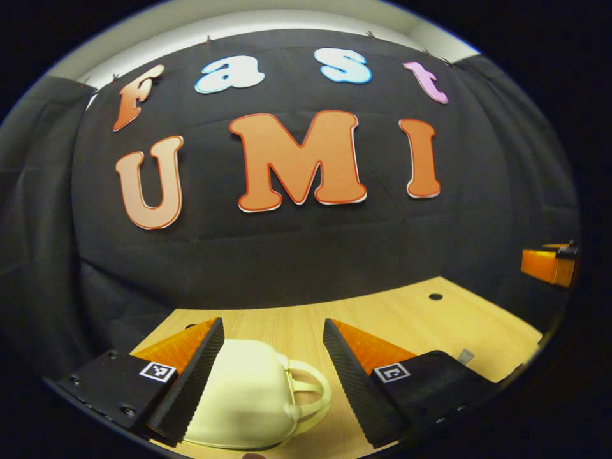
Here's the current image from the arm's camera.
Q1. Which of point (204, 296) and point (148, 150) is at the greater distance from the camera?
A1. Point (204, 296).

Q2. Point (367, 120) or point (152, 324): which one is farther away from the camera?
A2. Point (152, 324).

Q3. Give the 3D distance separating point (349, 228) and point (204, 296).
A3. 497 millimeters.

Q4. If I'm looking through this camera, how far away is point (349, 228)?
A4. 543 millimeters.

Q5. please estimate depth for point (115, 189)
A5. 400 millimeters.

